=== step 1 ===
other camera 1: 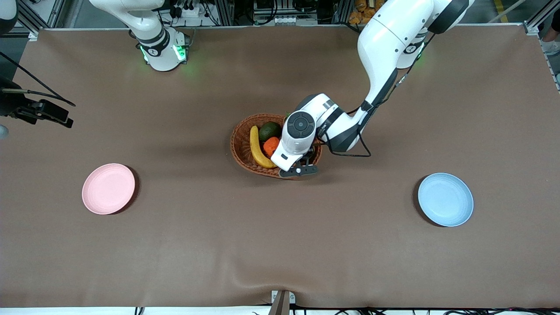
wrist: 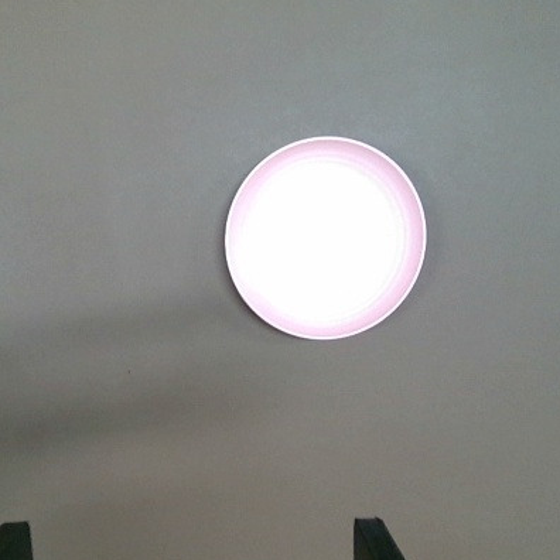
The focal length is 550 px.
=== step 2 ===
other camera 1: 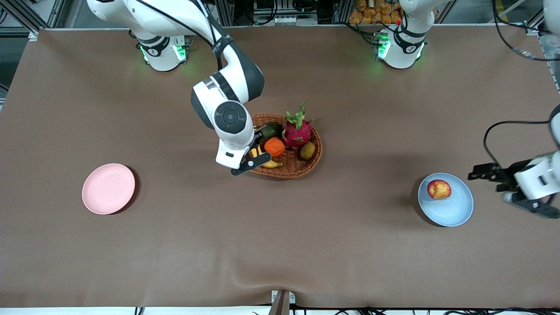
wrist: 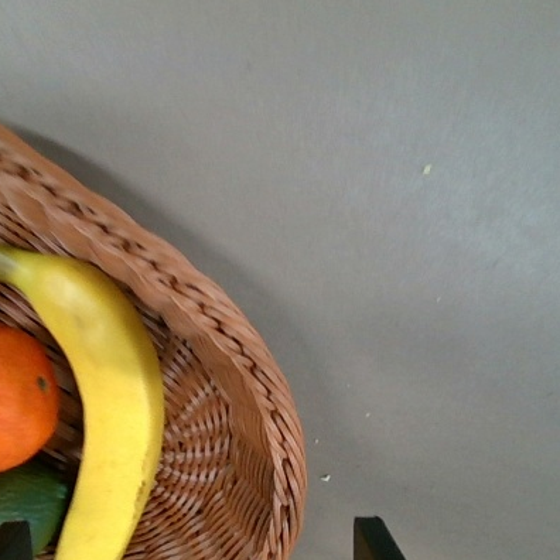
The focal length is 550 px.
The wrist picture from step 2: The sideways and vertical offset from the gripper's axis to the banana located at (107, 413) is 4.4 centimeters left and 1.2 centimeters up.
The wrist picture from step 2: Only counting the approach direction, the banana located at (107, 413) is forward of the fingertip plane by 8.8 centimeters.
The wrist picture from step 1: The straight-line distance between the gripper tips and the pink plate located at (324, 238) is 43.1 centimeters.
